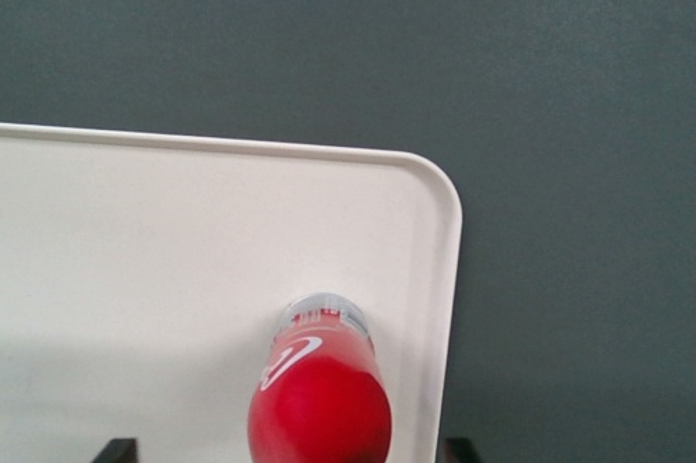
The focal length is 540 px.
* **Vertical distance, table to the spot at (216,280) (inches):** 0.0
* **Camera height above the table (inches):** 11.4
